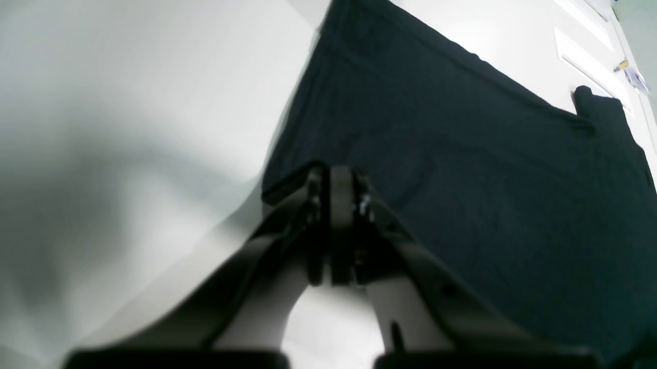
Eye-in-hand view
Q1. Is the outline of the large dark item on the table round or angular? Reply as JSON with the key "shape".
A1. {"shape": "angular"}

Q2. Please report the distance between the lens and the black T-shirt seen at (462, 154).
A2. 316 mm

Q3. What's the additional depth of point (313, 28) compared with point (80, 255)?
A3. 137 mm

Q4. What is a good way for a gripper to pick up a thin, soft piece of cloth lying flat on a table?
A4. Pinch an edge or corner gently

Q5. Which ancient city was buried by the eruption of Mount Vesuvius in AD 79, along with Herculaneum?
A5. Pompeii

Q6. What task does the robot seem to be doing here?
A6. Handling or folding cloth

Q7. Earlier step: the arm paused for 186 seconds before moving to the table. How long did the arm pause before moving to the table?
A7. 186 seconds

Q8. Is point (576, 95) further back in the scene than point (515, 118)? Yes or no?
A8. yes

